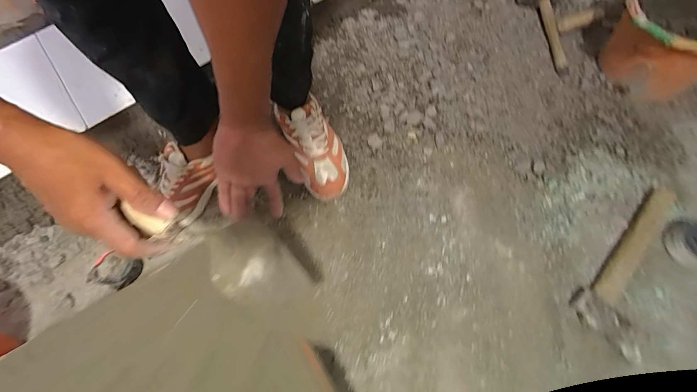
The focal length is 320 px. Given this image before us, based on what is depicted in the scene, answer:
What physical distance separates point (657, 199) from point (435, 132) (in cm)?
48.7

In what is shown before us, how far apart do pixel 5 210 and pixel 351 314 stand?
79.6 centimetres

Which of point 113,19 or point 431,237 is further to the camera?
point 431,237

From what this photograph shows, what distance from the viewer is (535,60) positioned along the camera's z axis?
86.1 cm

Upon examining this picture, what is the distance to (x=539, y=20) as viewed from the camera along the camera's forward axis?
3.012 ft

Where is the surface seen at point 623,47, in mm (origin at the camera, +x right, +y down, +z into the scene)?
(686, -370, 809)

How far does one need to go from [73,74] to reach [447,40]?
1.06m

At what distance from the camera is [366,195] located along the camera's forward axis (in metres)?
0.72

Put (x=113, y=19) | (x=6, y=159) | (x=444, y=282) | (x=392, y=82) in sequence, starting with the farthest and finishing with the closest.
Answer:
(x=392, y=82) → (x=444, y=282) → (x=113, y=19) → (x=6, y=159)

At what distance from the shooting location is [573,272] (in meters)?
0.65

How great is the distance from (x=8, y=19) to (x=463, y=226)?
4.689 ft

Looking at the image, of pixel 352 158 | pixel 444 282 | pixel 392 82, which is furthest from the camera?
pixel 392 82

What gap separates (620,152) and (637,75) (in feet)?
0.61

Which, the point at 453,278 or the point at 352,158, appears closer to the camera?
the point at 453,278

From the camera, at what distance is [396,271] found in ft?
2.11

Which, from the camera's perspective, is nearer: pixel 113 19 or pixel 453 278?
pixel 113 19

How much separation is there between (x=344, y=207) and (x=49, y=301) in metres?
0.62

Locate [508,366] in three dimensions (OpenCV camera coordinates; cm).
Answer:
(28.1, 30.0, 57.1)

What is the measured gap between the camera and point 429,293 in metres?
0.63

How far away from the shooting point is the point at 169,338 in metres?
0.41

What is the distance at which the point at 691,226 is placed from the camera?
67.2cm

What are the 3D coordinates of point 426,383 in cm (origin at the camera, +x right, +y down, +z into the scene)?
(13.7, 32.7, 56.9)

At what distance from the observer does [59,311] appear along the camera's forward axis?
2.105ft
